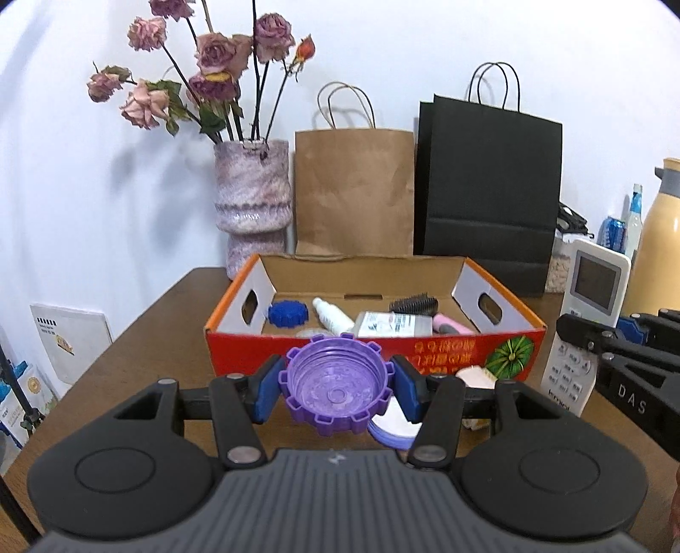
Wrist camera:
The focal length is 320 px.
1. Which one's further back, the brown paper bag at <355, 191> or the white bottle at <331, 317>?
brown paper bag
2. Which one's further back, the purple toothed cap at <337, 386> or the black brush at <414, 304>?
black brush
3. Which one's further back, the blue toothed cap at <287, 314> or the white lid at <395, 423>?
blue toothed cap
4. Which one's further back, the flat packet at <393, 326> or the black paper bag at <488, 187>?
black paper bag
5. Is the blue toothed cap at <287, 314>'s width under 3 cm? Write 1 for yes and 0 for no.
0
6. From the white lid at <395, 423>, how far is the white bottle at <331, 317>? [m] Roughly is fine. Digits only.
0.16
